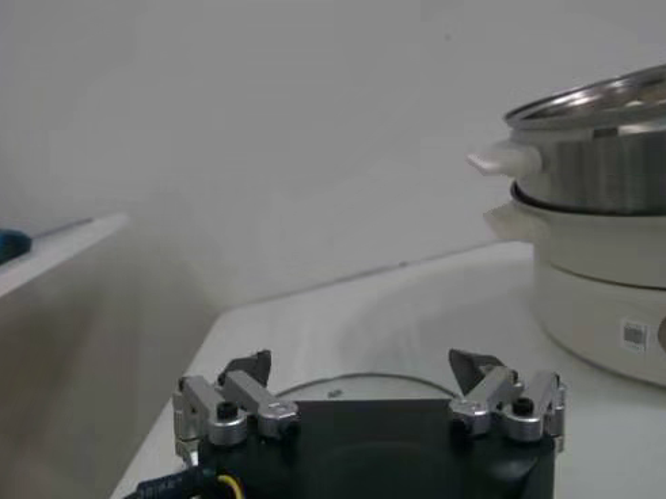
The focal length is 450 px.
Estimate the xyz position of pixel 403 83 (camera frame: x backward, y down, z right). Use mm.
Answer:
(-650, -242, 103)

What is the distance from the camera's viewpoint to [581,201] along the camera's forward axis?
1.082ft

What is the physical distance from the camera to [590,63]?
63.5cm

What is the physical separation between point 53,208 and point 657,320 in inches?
31.28

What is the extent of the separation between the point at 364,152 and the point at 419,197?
112 mm

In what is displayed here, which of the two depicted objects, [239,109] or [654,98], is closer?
[654,98]

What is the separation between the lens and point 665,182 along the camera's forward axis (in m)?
0.278

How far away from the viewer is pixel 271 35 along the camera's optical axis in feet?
2.080

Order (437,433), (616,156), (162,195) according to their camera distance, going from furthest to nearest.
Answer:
(162,195) > (616,156) > (437,433)

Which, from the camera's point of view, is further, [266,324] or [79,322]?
[79,322]

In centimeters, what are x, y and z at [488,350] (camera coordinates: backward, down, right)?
(-45.0, 10.3, 15.9)

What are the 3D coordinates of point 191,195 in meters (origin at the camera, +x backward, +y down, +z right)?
(-0.703, -0.084, -0.222)

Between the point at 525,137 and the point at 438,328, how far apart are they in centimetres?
24.2

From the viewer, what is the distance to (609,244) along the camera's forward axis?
321 mm

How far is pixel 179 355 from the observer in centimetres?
78.5

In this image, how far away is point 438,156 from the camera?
26.82 inches

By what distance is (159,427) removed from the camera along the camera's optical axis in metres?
0.478

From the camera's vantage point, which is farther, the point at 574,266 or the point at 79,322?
the point at 79,322

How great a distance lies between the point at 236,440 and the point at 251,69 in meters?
0.598

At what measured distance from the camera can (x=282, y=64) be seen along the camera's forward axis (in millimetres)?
645

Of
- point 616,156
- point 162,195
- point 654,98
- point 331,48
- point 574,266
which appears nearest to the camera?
point 616,156

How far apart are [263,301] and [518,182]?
46.8cm

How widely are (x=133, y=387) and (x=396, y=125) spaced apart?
64.3cm
